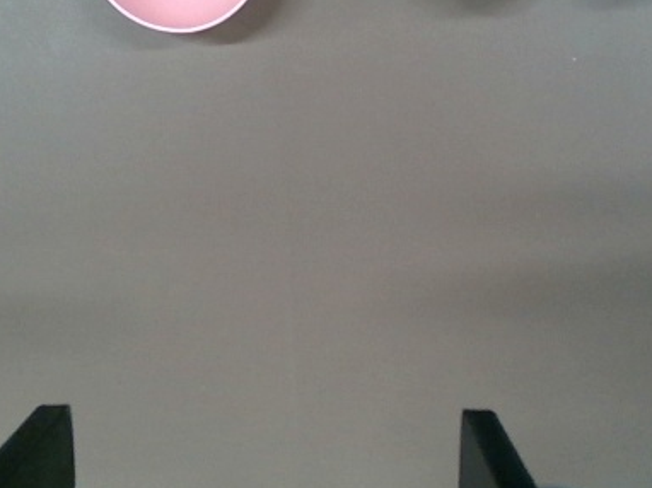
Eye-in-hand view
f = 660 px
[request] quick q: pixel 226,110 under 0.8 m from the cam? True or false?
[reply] True
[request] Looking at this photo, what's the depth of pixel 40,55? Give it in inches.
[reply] 20.8 in
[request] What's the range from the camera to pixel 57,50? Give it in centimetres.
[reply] 52.6 cm
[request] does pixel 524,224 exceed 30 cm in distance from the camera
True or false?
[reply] True
